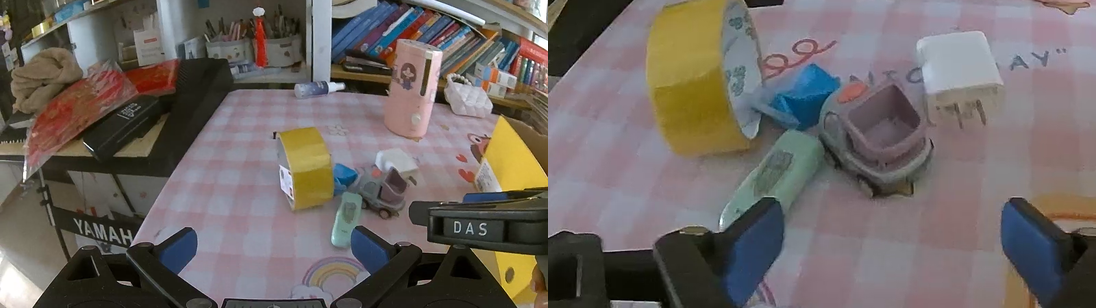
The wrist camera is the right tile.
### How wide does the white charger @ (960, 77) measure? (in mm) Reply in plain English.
The estimated width of the white charger @ (960, 77) is 44 mm.

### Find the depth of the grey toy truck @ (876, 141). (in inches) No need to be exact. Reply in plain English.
The grey toy truck @ (876, 141) sits 10 in from the camera.

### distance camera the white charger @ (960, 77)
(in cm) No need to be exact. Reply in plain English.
The distance from the camera to the white charger @ (960, 77) is 29 cm.

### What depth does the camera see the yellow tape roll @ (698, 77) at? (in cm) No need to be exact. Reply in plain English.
The depth of the yellow tape roll @ (698, 77) is 24 cm.

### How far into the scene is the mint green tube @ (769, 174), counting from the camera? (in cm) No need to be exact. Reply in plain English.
In camera coordinates, the mint green tube @ (769, 174) has a depth of 26 cm.

